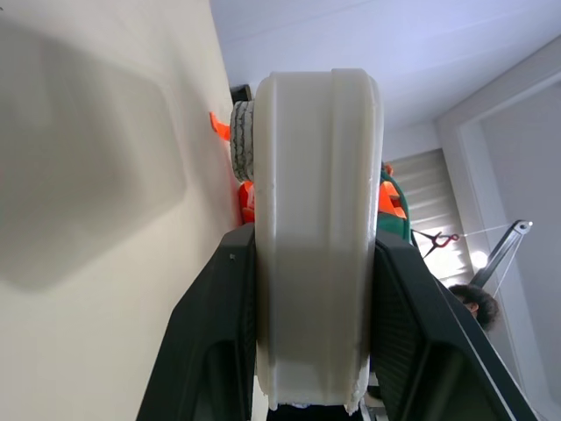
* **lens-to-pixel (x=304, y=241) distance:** 72 mm.
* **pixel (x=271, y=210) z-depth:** 73 mm.
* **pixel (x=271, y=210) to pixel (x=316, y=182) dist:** 11 mm.
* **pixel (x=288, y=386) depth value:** 81 mm.
